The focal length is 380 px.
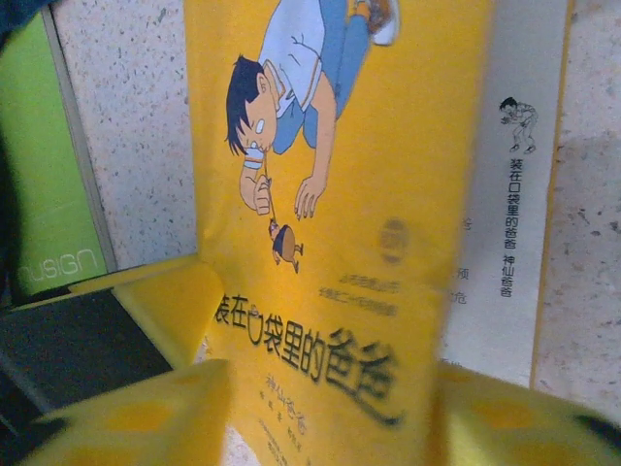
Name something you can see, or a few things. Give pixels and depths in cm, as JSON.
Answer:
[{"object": "white page", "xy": [509, 194], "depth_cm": 12.0}, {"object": "lime-green book", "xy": [44, 175], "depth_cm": 26.5}]

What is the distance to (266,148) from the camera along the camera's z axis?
5.27 inches

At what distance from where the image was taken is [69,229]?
0.846 feet

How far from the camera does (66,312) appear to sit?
4.23 inches

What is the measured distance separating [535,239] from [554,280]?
0.01 m

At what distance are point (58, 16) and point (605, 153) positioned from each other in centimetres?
29.0

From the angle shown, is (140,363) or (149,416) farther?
(140,363)

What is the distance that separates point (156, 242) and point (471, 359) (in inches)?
6.71

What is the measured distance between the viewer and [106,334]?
0.11 meters

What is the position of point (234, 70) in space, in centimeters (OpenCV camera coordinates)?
(-3.0, -6.4, 14.4)

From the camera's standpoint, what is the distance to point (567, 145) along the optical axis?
11.0cm

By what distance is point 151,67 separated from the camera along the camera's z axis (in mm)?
195

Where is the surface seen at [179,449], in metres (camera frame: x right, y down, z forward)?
(-0.022, 0.035, 0.063)

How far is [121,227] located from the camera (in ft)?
0.75

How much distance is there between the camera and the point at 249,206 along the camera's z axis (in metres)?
0.15

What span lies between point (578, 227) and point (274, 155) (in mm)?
98

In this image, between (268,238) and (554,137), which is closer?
(554,137)
